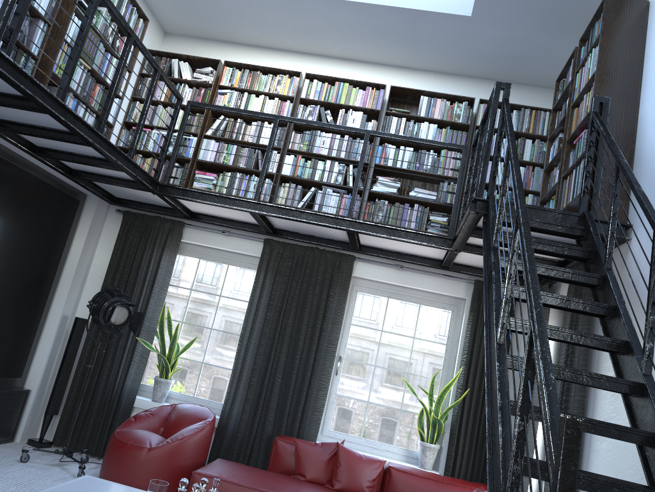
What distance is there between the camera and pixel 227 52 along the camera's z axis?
6408 millimetres

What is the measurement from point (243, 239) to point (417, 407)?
2377 mm

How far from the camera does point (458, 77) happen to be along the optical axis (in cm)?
604

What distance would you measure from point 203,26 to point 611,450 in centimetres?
546

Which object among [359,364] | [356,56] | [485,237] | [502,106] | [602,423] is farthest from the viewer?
[356,56]

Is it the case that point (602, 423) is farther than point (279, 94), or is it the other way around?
point (279, 94)

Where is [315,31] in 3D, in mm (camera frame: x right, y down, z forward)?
(-122, -1971, 5822)

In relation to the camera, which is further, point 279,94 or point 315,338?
point 279,94

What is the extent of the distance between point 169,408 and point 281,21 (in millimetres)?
3925

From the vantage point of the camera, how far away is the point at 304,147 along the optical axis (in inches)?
226

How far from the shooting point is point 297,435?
17.2 ft

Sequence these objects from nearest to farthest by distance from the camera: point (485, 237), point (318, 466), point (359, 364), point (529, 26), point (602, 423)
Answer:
1. point (602, 423)
2. point (485, 237)
3. point (318, 466)
4. point (529, 26)
5. point (359, 364)

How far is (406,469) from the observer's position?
15.8 ft

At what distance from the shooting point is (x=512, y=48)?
537cm

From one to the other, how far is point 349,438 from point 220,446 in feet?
3.95

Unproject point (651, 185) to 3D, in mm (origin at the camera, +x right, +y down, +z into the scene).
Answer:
(1856, -216, 3247)

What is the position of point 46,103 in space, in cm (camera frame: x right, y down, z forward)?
(-170, -72, 342)

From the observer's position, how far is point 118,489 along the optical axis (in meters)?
3.77

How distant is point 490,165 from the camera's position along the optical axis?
5489 mm

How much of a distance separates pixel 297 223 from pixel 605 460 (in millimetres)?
3124

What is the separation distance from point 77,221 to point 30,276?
0.77m

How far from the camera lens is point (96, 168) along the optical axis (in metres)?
4.94

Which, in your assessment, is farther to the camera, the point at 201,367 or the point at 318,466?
the point at 201,367
